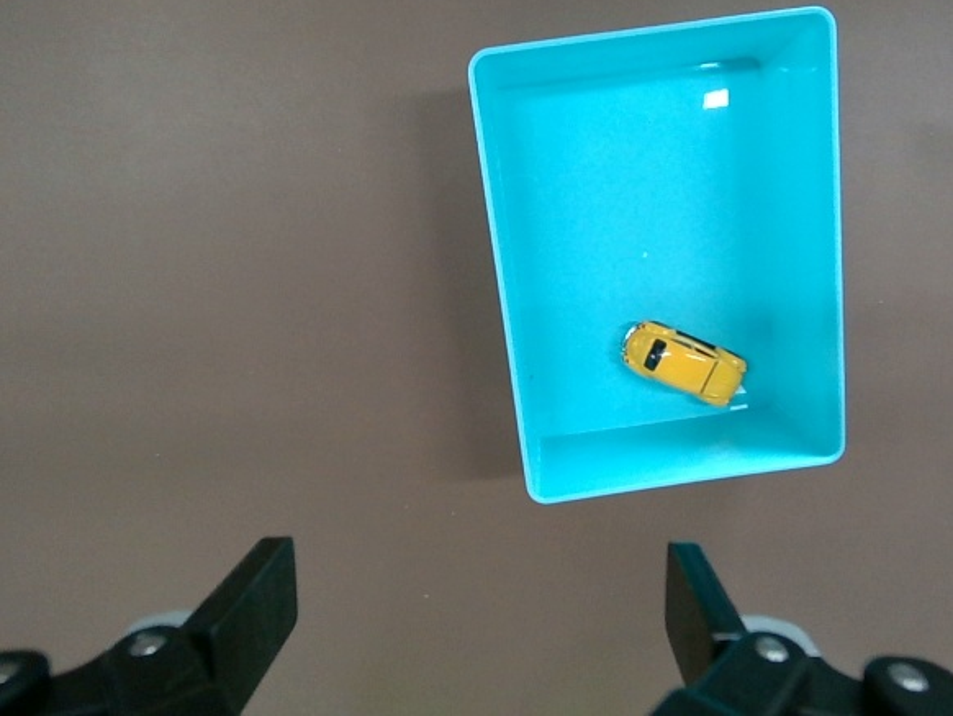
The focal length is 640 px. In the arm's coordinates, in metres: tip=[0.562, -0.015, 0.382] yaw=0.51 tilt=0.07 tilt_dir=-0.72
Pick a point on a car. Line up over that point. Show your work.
Car: pixel (683, 362)
Where the gripper would land: (499, 312)
Gap right in the picture: about 0.151 m
Gap up in the picture: about -0.039 m
Picture right, in the arm's axes = (cos(yaw), sin(yaw)) = (cos(0.51), sin(0.51)) = (0.873, 0.488)
Picture up, in the arm's axes = (-sin(yaw), cos(yaw)) = (-0.488, 0.873)
Move = gap right * picture right + gap up * picture up = 0.151 * (0.873, 0.488) + (-0.039) * (-0.488, 0.873) = (0.151, 0.040) m
Goal = tip + move = (0.562, -0.015) + (0.151, 0.040) = (0.713, 0.025) m
Length of the move = sqrt(0.151^2 + 0.040^2) = 0.156 m
Lined up before moving (within 0.02 m)? 0.156 >= 0.02, so no
